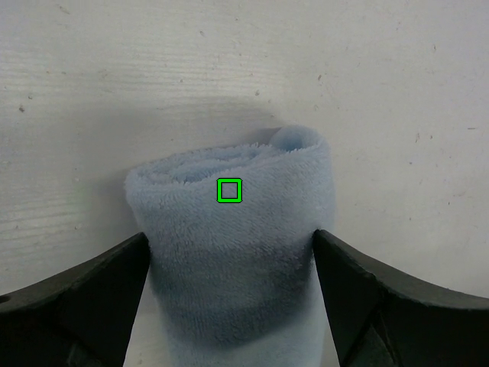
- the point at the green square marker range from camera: 5 in
